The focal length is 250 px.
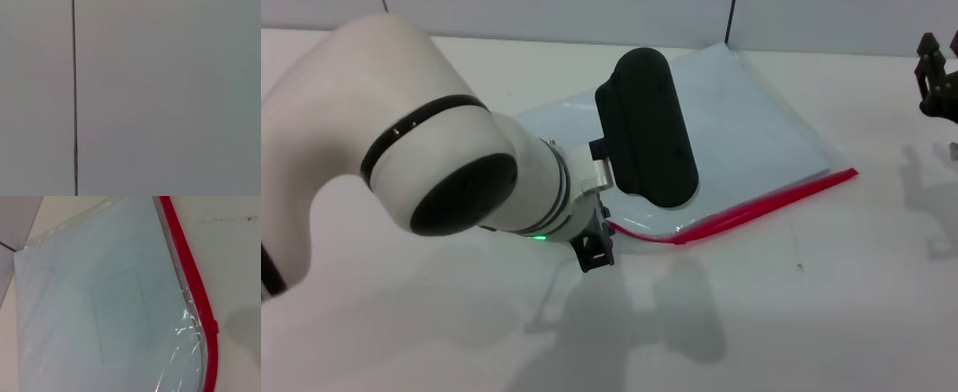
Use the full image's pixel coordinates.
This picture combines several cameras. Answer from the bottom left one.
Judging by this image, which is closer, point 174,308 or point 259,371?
point 259,371

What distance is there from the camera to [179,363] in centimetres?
21.2

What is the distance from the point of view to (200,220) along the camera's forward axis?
0.248 metres

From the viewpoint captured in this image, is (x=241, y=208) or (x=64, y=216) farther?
(x=64, y=216)

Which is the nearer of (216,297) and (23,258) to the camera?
(216,297)

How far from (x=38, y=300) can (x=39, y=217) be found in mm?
131

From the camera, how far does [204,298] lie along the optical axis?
0.220 m

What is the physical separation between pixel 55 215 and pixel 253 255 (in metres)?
0.265

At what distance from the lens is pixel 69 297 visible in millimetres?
292

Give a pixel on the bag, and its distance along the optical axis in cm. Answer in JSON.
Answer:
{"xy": [102, 310], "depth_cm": 26.6}

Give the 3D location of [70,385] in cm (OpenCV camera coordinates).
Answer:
(-5.8, 9.1, 25.4)

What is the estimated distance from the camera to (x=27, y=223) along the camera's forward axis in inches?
14.32

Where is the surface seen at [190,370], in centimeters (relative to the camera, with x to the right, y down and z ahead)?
(5.2, 6.2, 20.7)

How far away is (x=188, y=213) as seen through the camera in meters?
0.256

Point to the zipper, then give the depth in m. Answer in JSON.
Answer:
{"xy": [191, 285], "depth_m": 0.229}

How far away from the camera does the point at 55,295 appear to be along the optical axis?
303 mm

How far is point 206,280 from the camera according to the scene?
0.738 feet

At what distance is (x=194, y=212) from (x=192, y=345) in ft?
0.440

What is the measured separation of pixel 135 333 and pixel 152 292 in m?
0.043
